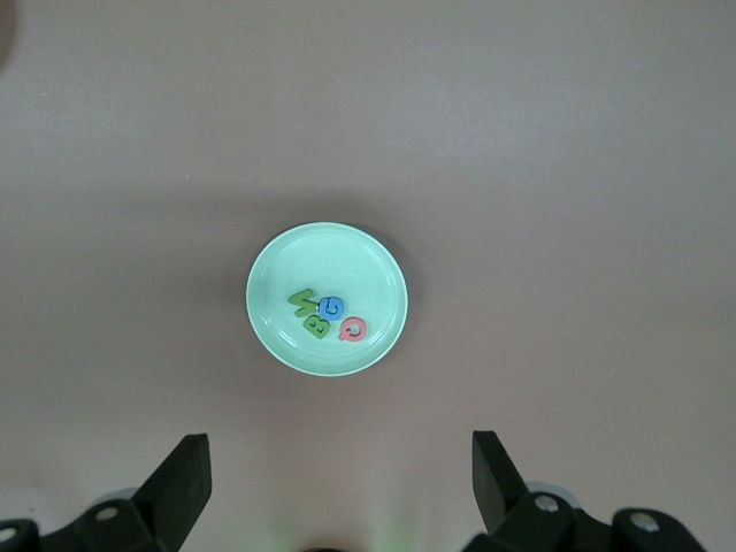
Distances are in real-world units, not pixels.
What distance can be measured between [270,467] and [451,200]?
0.454 m

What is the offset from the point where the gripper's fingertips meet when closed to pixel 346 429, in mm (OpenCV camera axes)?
(-23, 152, 457)

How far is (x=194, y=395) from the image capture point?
0.617 meters

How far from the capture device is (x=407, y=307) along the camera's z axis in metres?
0.568

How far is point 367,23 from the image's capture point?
1.599 feet

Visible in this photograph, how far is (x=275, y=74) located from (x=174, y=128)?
0.137 m

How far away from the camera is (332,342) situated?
1.906 feet

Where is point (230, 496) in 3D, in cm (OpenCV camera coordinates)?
(-20.9, 32.6, 65.9)

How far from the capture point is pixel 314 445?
2.068 ft

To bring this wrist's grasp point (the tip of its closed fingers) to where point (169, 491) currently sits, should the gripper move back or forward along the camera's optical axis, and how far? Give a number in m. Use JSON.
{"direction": "back", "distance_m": 0.046}

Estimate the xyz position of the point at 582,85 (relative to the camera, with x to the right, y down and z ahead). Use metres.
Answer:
(0.238, -0.216, 0.495)

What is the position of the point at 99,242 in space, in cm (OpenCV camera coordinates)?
(-34.5, -4.5, 56.1)

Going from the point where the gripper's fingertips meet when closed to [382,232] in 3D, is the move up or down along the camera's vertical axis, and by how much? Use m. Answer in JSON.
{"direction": "up", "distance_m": 0.115}

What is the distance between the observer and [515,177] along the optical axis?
52.3 cm

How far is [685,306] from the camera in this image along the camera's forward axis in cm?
55.6

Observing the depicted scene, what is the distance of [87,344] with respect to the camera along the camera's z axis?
0.602 metres

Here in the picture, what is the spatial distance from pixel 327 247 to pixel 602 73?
37.0 centimetres

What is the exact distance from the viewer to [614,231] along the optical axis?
535mm

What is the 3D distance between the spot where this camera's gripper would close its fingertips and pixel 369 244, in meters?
0.386

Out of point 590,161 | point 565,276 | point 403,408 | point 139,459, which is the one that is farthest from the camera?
point 139,459

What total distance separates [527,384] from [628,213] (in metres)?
0.250

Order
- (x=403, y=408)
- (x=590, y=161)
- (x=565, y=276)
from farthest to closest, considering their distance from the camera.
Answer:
(x=403, y=408), (x=565, y=276), (x=590, y=161)

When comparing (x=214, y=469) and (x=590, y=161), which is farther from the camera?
(x=214, y=469)

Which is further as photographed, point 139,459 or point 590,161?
point 139,459

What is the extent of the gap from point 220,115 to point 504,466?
511 mm

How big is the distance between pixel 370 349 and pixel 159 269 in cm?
29.0
